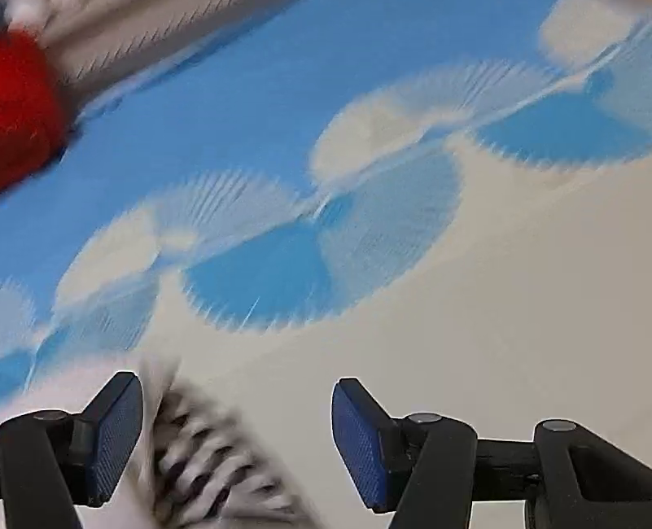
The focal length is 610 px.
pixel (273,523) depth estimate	33.2 cm
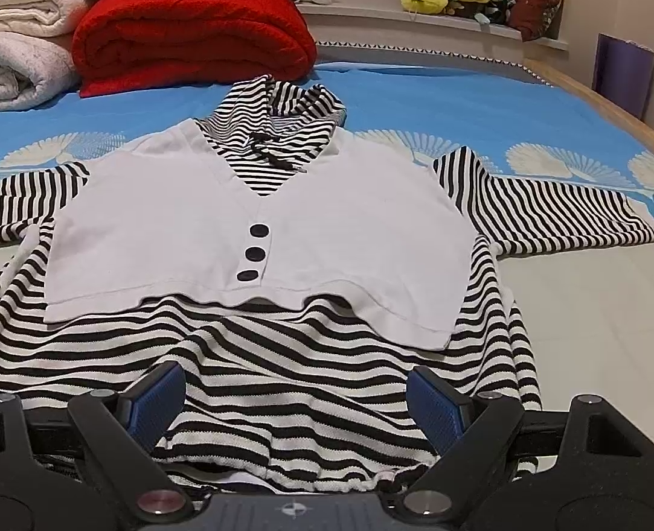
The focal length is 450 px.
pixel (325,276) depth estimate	42.2 cm
